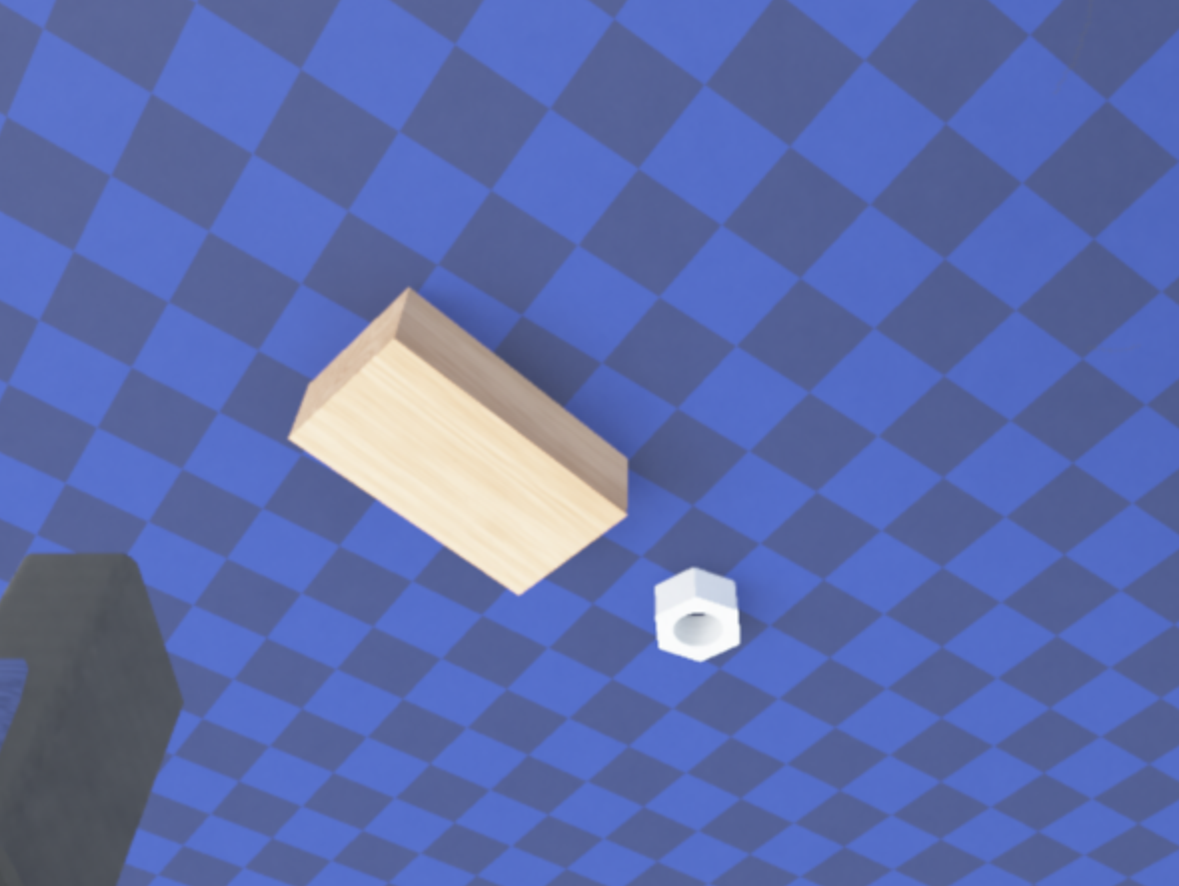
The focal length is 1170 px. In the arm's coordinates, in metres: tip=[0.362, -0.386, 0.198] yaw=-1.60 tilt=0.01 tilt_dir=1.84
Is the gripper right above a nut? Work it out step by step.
Nut: pixel (696, 629)
Where the gripper would land: (680, 37)
Offset right in the image: about 0.010 m
Offset up in the image: about -0.146 m
Image right, in the arm's axes = (cos(yaw), sin(yaw)) = (cos(-1.60), sin(-1.60)) = (-0.029, -1.000)
Image up, in the arm's axes = (-sin(yaw), cos(yaw)) = (1.000, -0.029)
Move = offset right * image right + offset up * image up = 0.010 * (-0.029, -1.000) + (-0.146) * (1.000, -0.029) = (-0.146, -0.006) m
Target = tip + move = (0.362, -0.386) + (-0.146, -0.006) = (0.216, -0.392) m
Length of the move = sqrt((-0.146)^2 + (-0.006)^2) = 0.146 m
Lined up (within 0.02 m)? 0.146 >= 0.02, so no
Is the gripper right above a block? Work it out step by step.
Block: pixel (462, 445)
Where the gripper would land: (680, 37)
Offset right in the image: about -0.042 m
Offset up in the image: about -0.077 m
Image right, in the arm's axes = (cos(yaw), sin(yaw)) = (cos(-1.60), sin(-1.60)) = (-0.029, -1.000)
Image up, in the arm's axes = (-sin(yaw), cos(yaw)) = (1.000, -0.029)
Move = offset right * image right + offset up * image up = -0.042 * (-0.029, -1.000) + (-0.077) * (1.000, -0.029) = (-0.076, 0.044) m
Target = tip + move = (0.362, -0.386) + (-0.076, 0.044) = (0.286, -0.342) m
Length of the move = sqrt((-0.076)^2 + 0.044^2) = 0.088 m
Lined up (within 0.02 m)? 0.088 >= 0.02, so no
